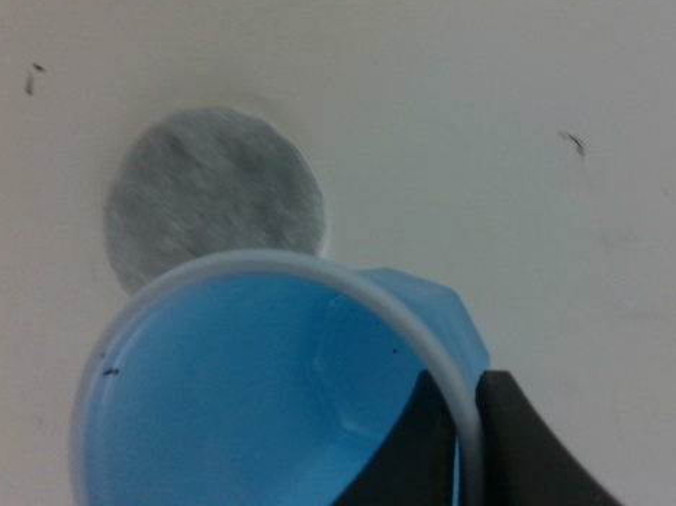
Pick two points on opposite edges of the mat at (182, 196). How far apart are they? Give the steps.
Physical span ~ 8.4 cm
Opposite edges: (103, 213), (310, 169)
Apparent span = sqrt((310 - 103)**2 + (213 - 169)**2) = 212 px
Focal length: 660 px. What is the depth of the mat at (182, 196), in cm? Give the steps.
Depth = focal length * physical span / apparent span = 660 * 8.4 / 212 = 26.2 cm
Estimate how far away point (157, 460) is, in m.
0.138
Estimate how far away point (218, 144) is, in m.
0.251
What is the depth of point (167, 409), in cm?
14.2
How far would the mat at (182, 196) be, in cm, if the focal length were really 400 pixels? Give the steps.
Depth = focal length * physical span / apparent span = 400 * 8.4 / 212 = 15.8 cm
